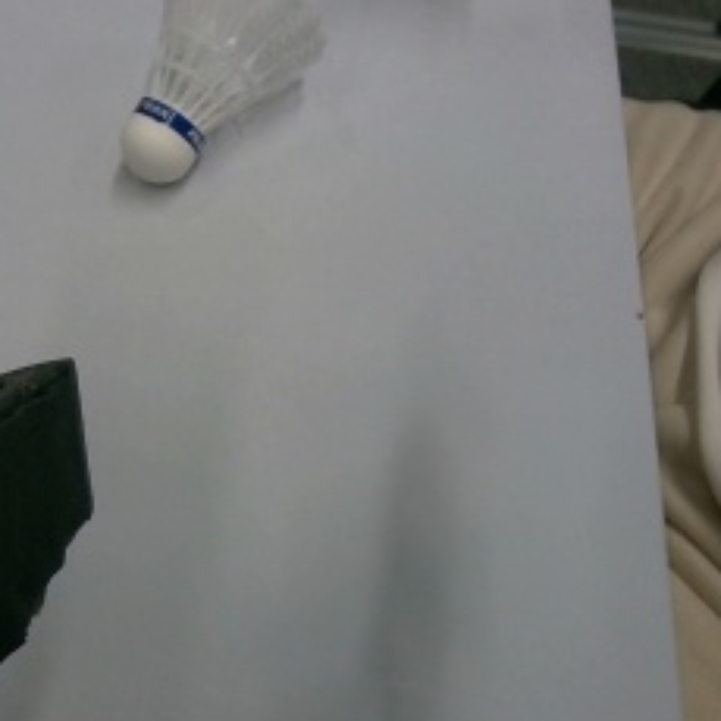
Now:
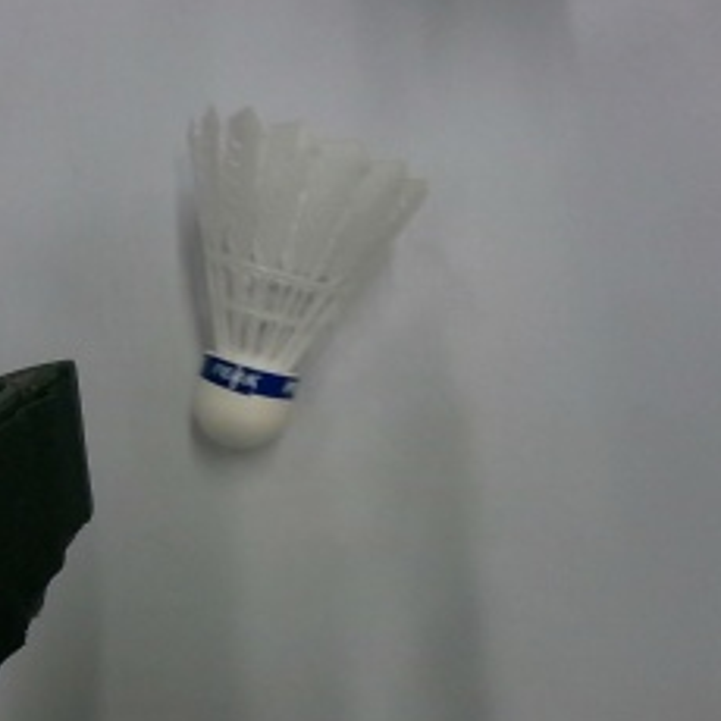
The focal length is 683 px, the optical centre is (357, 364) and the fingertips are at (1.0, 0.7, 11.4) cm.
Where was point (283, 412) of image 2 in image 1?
[188, 157]
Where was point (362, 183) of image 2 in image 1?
[294, 13]
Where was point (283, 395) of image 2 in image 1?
[189, 139]
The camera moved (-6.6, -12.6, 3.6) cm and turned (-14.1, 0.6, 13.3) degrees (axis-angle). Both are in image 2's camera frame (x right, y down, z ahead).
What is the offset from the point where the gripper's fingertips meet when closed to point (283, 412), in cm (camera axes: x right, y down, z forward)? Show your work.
Same point in image 1: (188, 157)
Lens distortion: small
Corrected for the turn = (188, 157) rotated by (14.1, -0.6, -13.3) degrees = (93, 8)
Parallax in y = 8 - 412 = -404 px
Pixels from centre = 8 - 364 = -356 px
Depth = (focal length * move down - pixels from centre * move ahead) / parallax = (683 * (-12.6) - (-356) * 3.6) / (-404) = (-8605.8 - (-1281.6)) / (-404) = -7324.2 / (-404) = 18.1 cm
Right of the camera = (x - centre x) * depth / focal length = (283 - 357) * 18.1 / 683 = -2.0 cm
Down from the camera = (y - centre y) * depth / focal length = (412 - 364) * 18.1 / 683 = 1.3 cm
Offset = (right, down, depth) - fingertips = (-2.0, 1.3, 18.1) - (1.0, 0.7, 11.4) = (-3.0, 0.6, 6.7) cm
Between the fingers? no
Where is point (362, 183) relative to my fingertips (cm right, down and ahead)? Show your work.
Same point in image 1: (294, 13)
Lens distortion: small
Corrected for the turn = (294, 13) rotated by (14.1, -0.6, -13.3) degrees = (160, -204)
Parallax in y = -204 - 183 = -387 px
Pixels from centre = -204 - 364 = -568 px
Depth = (focal length * move down - pixels from centre * move ahead) / parallax = (683 * (-12.6) - (-568) * 3.6) / (-387) = (-8605.8 - (-2044.8)) / (-387) = -6561 / (-387) = 17.0 cm
Right of the camera = (x - centre x) * depth / focal length = (362 - 357) * 17.0 / 683 = 0.1 cm
Down from the camera = (y - centre y) * depth / focal length = (183 - 364) * 17.0 / 683 = -4.5 cm
Offset = (right, down, depth) - fingertips = (0.1, -4.5, 17.0) - (1.0, 0.7, 11.4) = (-0.9, -5.2, 5.6) cm
Between the fingers? no
